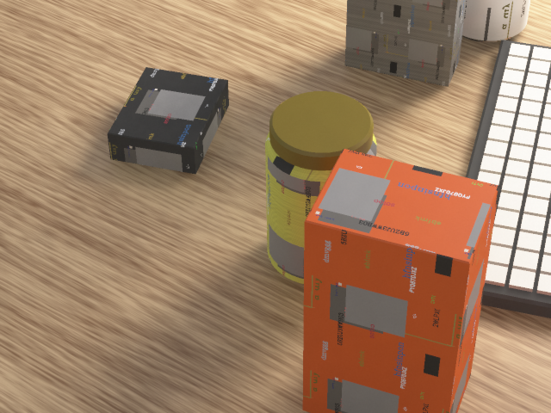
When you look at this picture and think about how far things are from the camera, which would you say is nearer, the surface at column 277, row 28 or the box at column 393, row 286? the box at column 393, row 286
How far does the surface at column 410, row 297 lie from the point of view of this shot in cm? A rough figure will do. approx. 68 centimetres
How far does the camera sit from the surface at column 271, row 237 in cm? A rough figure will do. approx. 85 centimetres
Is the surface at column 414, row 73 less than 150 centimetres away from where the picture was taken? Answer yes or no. yes
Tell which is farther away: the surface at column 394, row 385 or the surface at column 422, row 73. the surface at column 422, row 73
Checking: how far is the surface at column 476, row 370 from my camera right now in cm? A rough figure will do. approx. 81 centimetres
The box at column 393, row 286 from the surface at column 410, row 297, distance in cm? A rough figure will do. approx. 1 centimetre
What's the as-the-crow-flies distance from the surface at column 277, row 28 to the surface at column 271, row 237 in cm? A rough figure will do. approx. 30 centimetres
